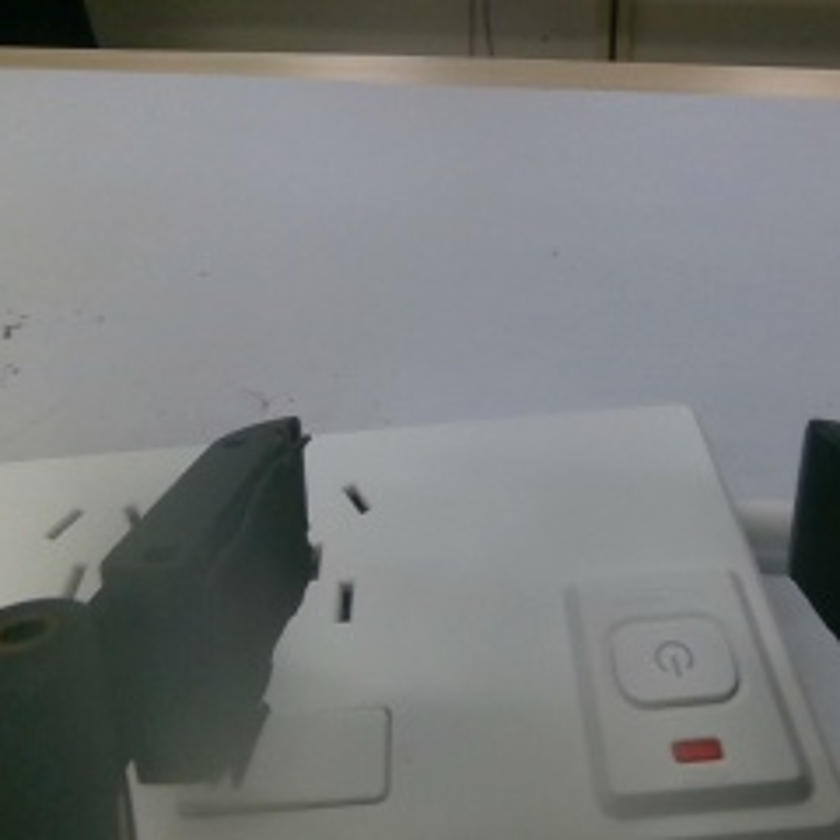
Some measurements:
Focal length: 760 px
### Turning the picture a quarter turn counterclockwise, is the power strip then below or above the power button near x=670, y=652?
Below

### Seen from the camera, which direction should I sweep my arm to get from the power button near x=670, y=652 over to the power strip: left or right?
Left

